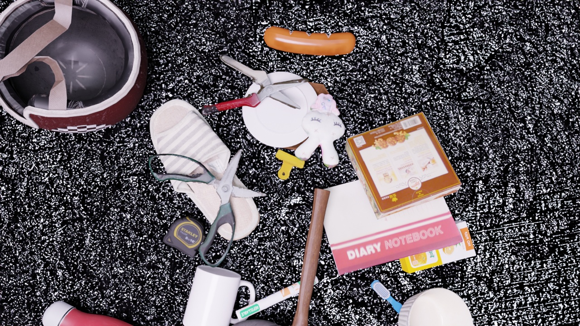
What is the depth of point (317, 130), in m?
0.68
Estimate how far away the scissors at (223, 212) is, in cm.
68.5
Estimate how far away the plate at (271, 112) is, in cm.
71.8
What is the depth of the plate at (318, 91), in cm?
73.8
